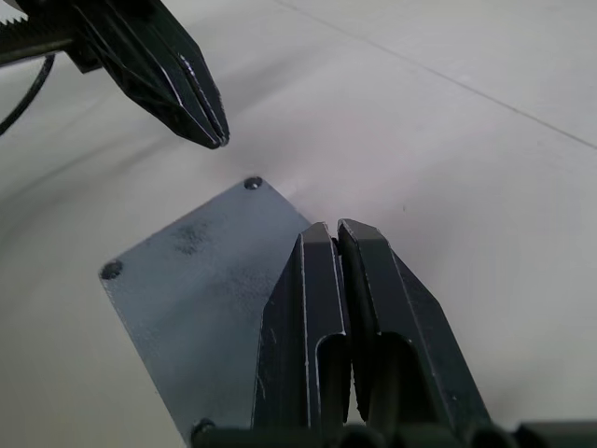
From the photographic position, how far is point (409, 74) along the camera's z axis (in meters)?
0.29

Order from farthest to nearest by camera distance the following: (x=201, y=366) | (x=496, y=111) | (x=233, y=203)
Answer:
(x=496, y=111) → (x=233, y=203) → (x=201, y=366)

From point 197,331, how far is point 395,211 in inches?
5.07

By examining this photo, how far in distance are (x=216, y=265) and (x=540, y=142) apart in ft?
0.72

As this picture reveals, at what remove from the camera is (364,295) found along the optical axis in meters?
0.07

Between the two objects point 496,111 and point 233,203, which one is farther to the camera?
point 496,111

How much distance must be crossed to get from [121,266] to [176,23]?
0.09 m

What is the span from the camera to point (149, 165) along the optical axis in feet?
0.81

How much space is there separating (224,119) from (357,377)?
0.10 meters

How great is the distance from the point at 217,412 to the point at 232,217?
65mm

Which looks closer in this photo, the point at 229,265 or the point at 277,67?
the point at 229,265

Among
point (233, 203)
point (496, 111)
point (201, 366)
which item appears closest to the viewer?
point (201, 366)

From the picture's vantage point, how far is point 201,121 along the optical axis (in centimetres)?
12.5

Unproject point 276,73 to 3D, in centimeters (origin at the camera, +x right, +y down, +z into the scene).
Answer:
(-1.9, -12.2, 30.2)

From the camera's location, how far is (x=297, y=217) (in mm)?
135

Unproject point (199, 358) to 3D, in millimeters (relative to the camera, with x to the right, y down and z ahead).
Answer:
(-28, 39, 104)

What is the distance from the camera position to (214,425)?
0.09m

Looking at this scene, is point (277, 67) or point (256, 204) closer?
point (256, 204)

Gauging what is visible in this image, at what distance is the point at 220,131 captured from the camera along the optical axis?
0.13 m

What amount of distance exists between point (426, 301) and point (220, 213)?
0.09 meters

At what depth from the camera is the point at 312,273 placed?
0.07 metres

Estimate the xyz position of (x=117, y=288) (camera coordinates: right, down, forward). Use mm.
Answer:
(-61, 22, 123)

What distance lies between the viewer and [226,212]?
0.14 metres
